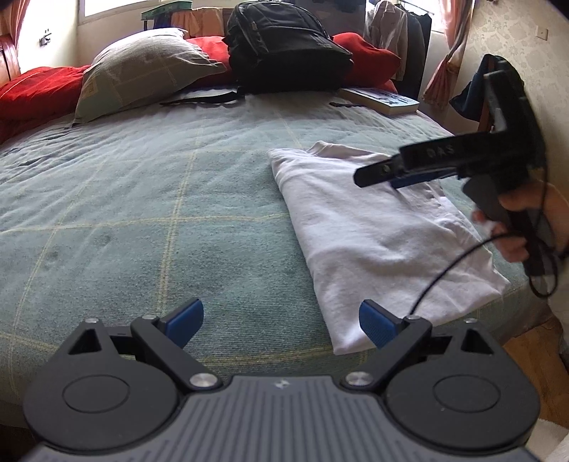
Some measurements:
> Work out how far the spot at x=281, y=265 is from the camera's viewpoint. Answer in meters. Number only.
0.227
> The spot at x=482, y=190 and the spot at x=259, y=28: which of them is farther from the lens?
spot at x=259, y=28
> So how far away from us is the spot at x=147, y=376 in this picture (meters)? Number only.
0.058
> Quick one: the spot at x=474, y=248 or the spot at x=201, y=334, which is farther out from the camera?
spot at x=474, y=248
> What is the depth value of the spot at x=302, y=116 (meters)? Number only.
0.512
